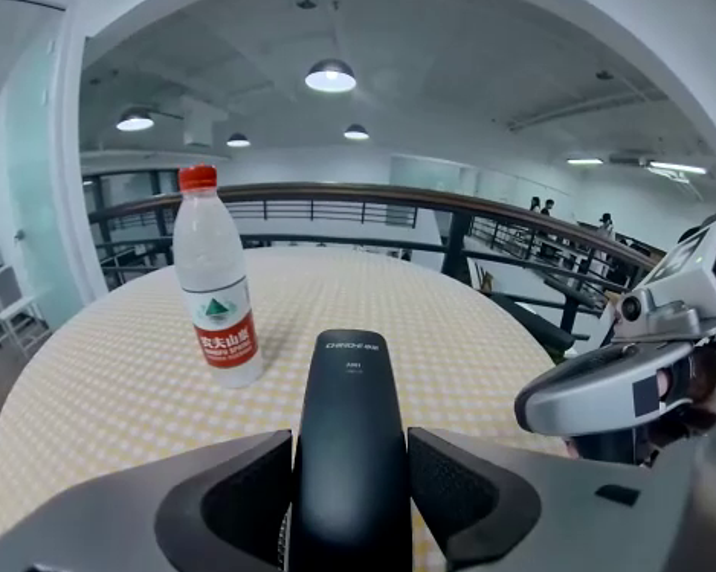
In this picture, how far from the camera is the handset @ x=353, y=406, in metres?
0.09 m
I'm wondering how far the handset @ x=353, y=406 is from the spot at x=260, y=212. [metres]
6.99 m
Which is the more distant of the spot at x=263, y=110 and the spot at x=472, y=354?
the spot at x=263, y=110
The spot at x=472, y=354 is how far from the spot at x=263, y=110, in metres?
6.16 m
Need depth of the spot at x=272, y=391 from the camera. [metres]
0.23 m
